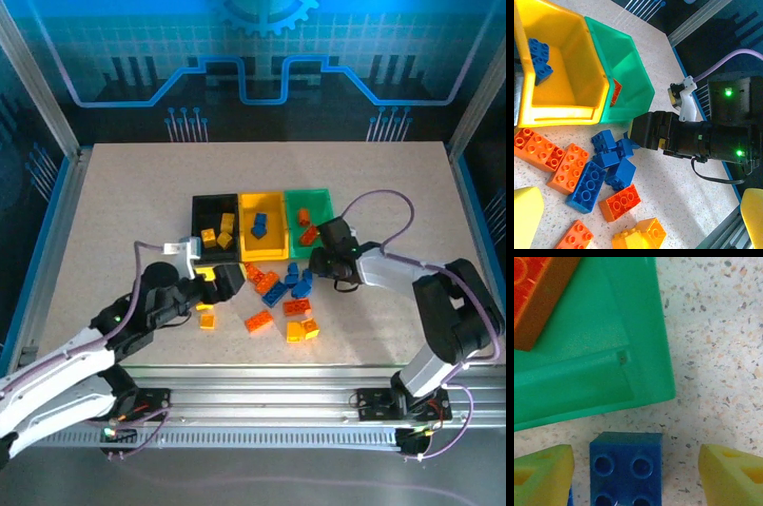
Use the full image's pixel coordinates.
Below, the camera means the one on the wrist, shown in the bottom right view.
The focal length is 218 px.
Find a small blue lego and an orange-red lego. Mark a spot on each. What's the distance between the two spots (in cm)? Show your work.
Small blue lego: at (626, 467), depth ≈ 9.1 cm
Orange-red lego: at (515, 289), depth ≈ 9.9 cm
Difference in the image plane ≈ 9.4 cm
Depth difference = 9.9 − 9.1 = 0.8 cm
Distance = √(difference in the image plane² + depth difference²) = √(9.4² + 0.8²) = 9.4 cm
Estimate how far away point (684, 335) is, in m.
0.108
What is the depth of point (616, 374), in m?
0.071
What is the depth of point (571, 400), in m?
0.077
